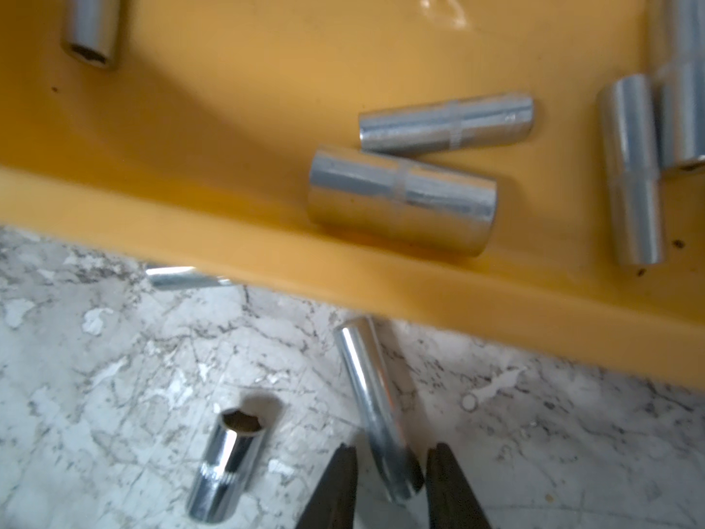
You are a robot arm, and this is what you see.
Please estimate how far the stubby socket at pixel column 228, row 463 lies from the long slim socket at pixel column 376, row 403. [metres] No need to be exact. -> 0.04 m
